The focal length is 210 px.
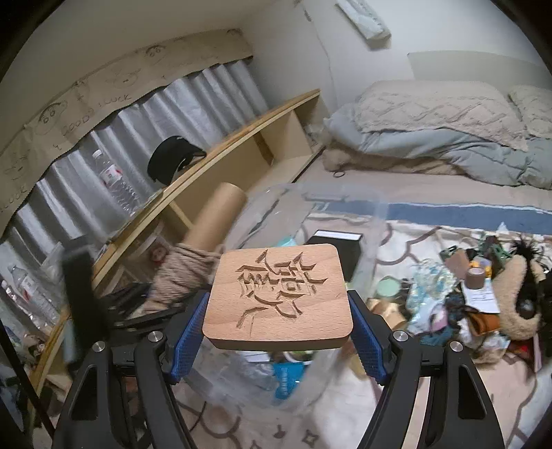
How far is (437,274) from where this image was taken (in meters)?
0.286

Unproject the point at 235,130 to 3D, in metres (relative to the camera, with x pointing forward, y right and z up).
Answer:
(0.995, -0.224, 0.560)

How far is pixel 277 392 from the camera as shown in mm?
262

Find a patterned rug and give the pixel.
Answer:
(416, 417)

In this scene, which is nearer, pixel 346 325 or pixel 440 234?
pixel 346 325

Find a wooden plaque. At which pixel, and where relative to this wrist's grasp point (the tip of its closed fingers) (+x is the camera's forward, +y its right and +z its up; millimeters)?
(278,297), offset (-24, -1, 6)

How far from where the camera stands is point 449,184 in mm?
494

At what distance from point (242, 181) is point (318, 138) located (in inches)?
19.08

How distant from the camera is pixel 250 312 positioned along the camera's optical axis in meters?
0.101

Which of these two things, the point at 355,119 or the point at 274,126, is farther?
the point at 274,126

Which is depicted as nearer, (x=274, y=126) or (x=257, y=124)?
(x=257, y=124)

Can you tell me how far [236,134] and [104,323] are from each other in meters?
0.684

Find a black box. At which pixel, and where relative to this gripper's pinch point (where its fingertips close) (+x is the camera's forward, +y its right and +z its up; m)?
(350, 252), offset (0.249, 0.132, 0.010)

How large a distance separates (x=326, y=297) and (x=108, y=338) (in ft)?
0.562

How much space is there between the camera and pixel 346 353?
0.292 meters

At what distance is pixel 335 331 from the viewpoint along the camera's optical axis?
0.089 metres

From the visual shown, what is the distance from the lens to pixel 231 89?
0.920m

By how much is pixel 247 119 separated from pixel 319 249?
112.2 centimetres

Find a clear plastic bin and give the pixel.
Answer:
(376,221)

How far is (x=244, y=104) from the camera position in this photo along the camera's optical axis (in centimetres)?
99.0

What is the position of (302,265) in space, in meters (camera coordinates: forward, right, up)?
(0.117, 0.013, -0.015)
